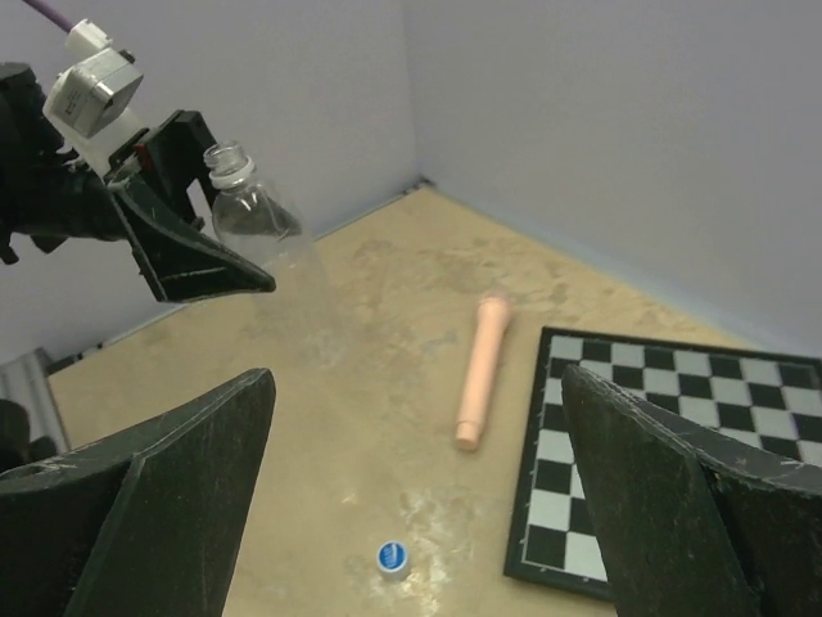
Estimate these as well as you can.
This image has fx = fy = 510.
Q1. Which sideways direction, as seen in the image, moves the gripper toward the white cap seen at (x=392, y=555)?
A1. left

Q2. Looking at this image, would you say the small bottle sits within 10 centimeters of the gripper's fingertips in a direct line?
A2. nope

Q3. To reach the white cap seen at (x=392, y=555), which vertical direction in the picture must the small bottle travel?
A3. down

Q4. Is 2 centimeters forward too far, in the sense that the gripper's fingertips would go past the white cap seen at (x=392, y=555)?
A4. nope

